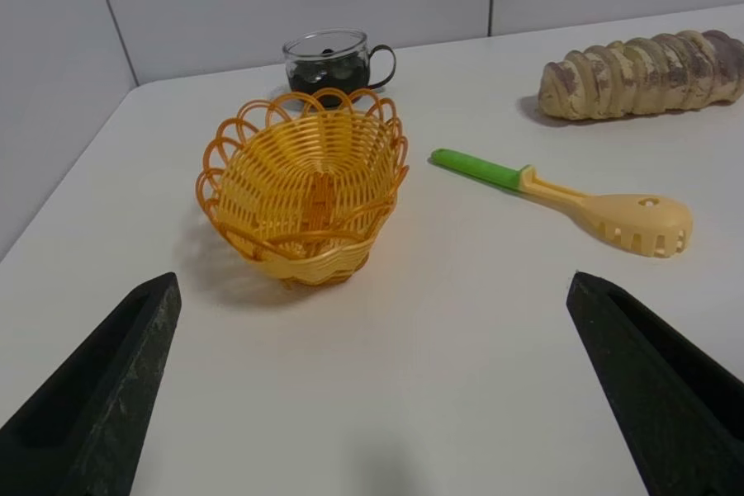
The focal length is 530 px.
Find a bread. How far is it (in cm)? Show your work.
Pixel: (684, 71)
Opposite edges: (644, 38), (652, 113)
Span in the image = √((652 − 644)² + (113 − 38)²) = 75 px
True span ≈ 5.7 cm
Distance from the camera = focal length × true span ÷ span in the image = 530 × 5.7 ÷ 75 = 40.3 cm
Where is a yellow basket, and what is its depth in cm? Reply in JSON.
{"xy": [295, 192], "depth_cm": 34.9}
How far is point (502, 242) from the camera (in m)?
0.30
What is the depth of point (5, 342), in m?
0.30
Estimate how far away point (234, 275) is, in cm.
31.4
